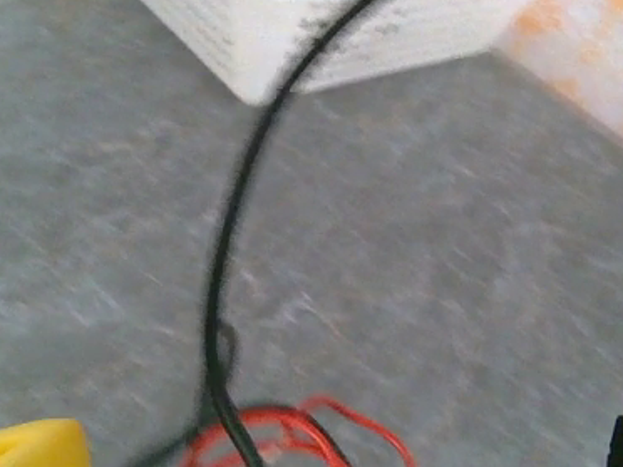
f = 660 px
Query: For the log: distance between point column 317, row 208 and the grey table at pixel column 10, row 225?
(a) 73 mm (b) 166 mm (c) 49 mm (d) 110 mm
Result: b
Query: distance camera point column 526, row 300
(a) 84 mm (b) 179 mm (c) 812 mm (d) 381 mm
Result: d
Query: Work out how far point column 414, row 461 is from the camera's viewpoint.
(a) 292 mm (b) 124 mm (c) 80 mm (d) 190 mm
Result: a
Query: Depth reading at the grey table at pixel column 10, row 225?
(a) 332 mm (b) 157 mm
Result: a
Query: Depth order question: does point column 67, row 97 come after point column 431, row 399 going away from the camera?
(a) No (b) Yes
Result: b
